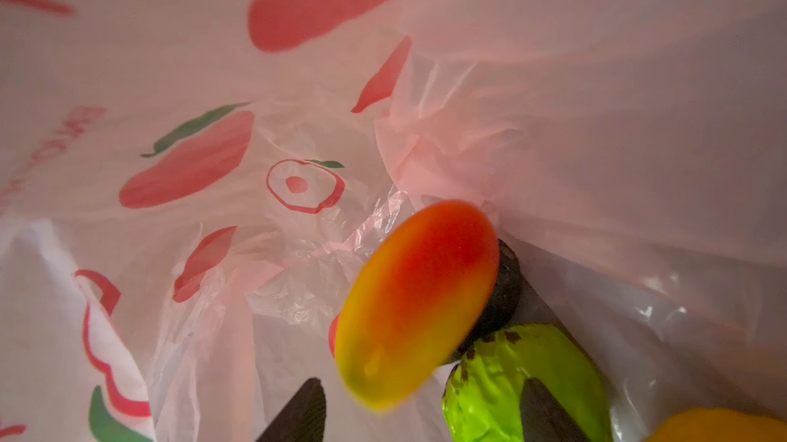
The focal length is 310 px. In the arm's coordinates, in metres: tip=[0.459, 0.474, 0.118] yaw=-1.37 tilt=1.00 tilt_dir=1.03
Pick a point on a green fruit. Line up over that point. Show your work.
Green fruit: pixel (526, 351)
Where the gripper would land: (499, 365)
Offset right in the image ≈ 0.006 m
Offset up in the image ≈ 0.004 m
Image right, in the arm's axes = (cos(yaw), sin(yaw)) = (cos(-1.37), sin(-1.37)) = (0.199, -0.980)
Image up, in the arm's axes = (-sin(yaw), cos(yaw)) = (0.980, 0.199)
Move = offset right × image right + offset up × image up = 0.006 × (0.199, -0.980) + 0.004 × (0.980, 0.199) = (0.005, -0.005) m
Target = tip + move = (0.459, 0.474) + (0.005, -0.005) = (0.464, 0.469) m
Length of the move = √(0.005² + (-0.005)²) = 0.007 m
Already lined up (within 0.02 m)? 0.007 < 0.02, so yes
